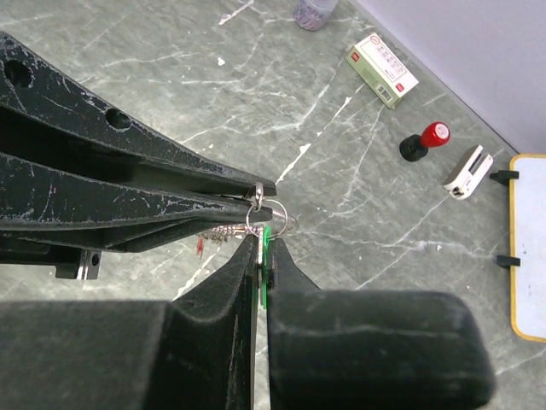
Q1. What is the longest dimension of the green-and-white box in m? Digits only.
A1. 0.110

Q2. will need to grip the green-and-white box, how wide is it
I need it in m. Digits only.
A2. 0.061

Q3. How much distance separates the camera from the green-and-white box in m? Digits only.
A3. 0.529

